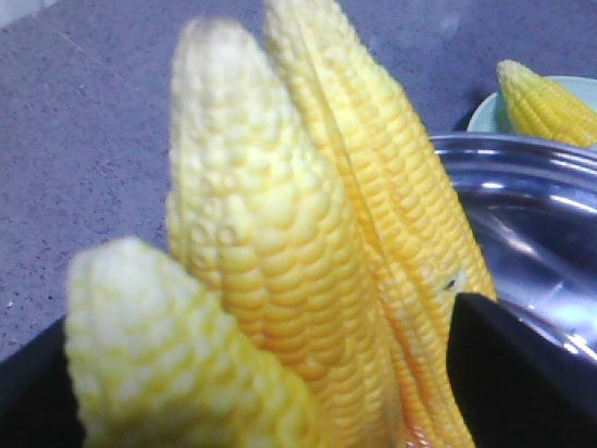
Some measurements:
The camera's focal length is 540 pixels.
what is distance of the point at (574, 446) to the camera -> 7.9 centimetres from the camera.
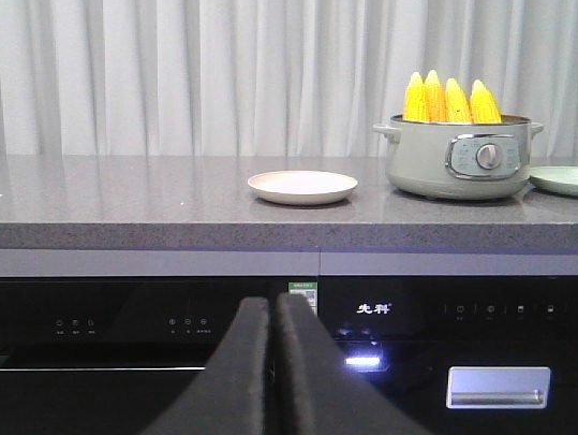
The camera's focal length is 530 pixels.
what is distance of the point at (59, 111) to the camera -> 136.6 centimetres from the camera.
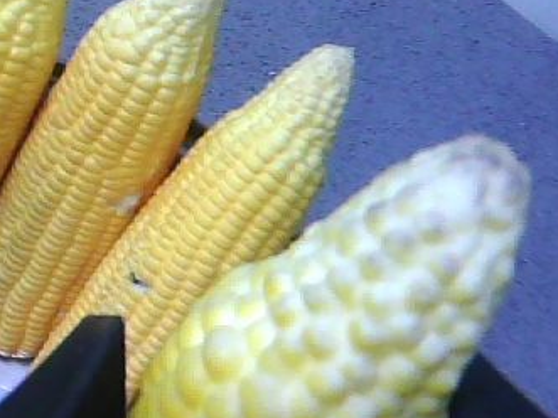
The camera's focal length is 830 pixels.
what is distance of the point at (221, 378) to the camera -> 9.6 centimetres from the camera.
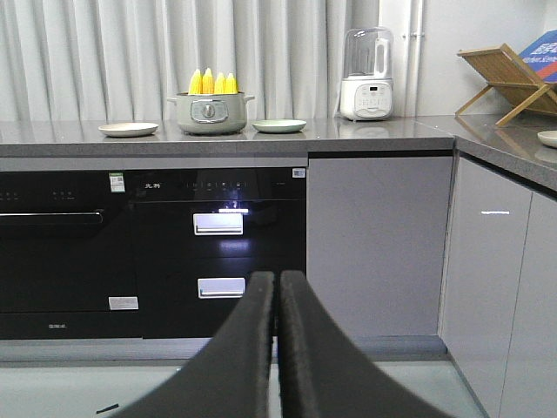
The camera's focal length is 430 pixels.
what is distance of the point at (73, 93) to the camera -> 194.2 centimetres from the camera.
